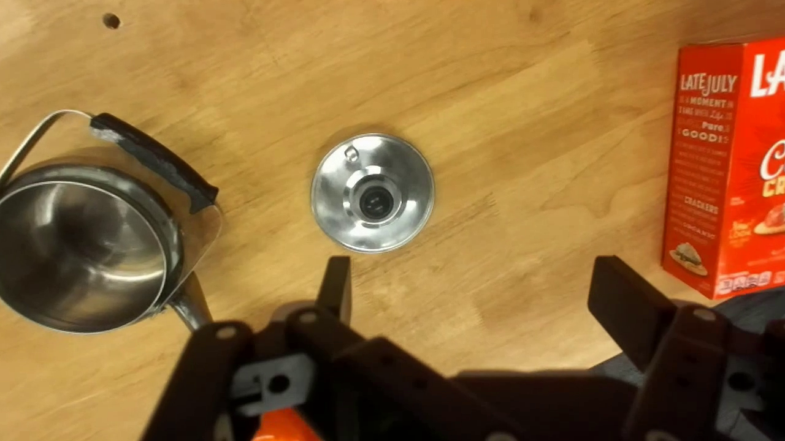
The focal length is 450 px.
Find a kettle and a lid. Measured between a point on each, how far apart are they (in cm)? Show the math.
Kettle: pixel (86, 263), depth ≈ 32.5 cm
Lid: pixel (372, 195), depth ≈ 35.1 cm
Offset across the image ≈ 21.2 cm
Depth offset = 35.1 - 32.5 = 2.6 cm
Distance = √(offset across the image² + depth offset²) = √(21.2² + 2.6²) = 21.4 cm
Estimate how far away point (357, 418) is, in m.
0.097
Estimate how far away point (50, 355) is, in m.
0.359
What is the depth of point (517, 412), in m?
0.082
